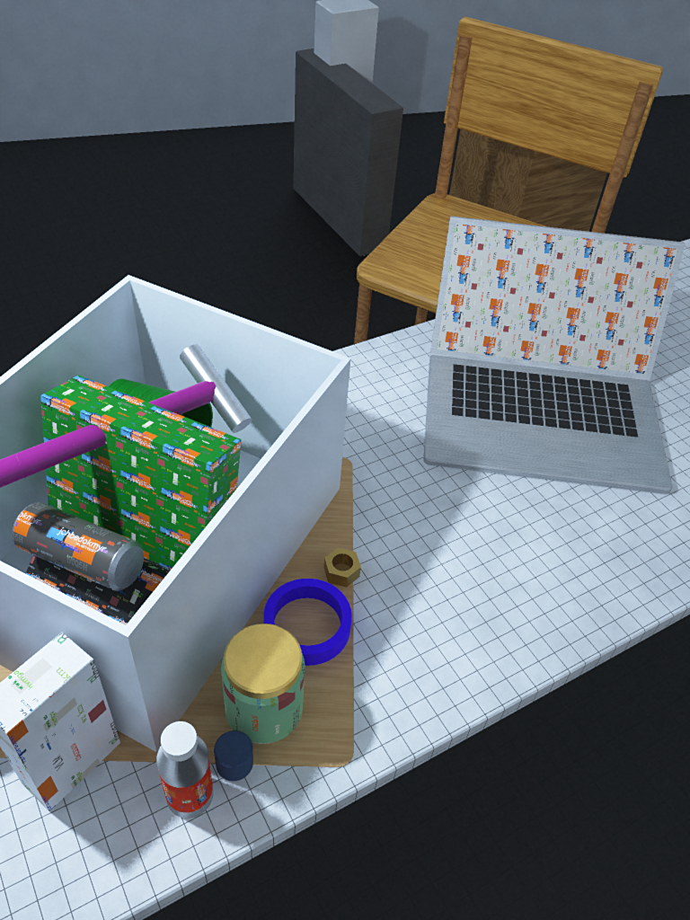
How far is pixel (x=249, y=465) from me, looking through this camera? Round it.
~108cm

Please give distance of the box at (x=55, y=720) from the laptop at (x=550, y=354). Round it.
~86cm

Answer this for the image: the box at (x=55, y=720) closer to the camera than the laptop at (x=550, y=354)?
yes

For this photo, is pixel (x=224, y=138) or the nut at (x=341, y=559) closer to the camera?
the nut at (x=341, y=559)

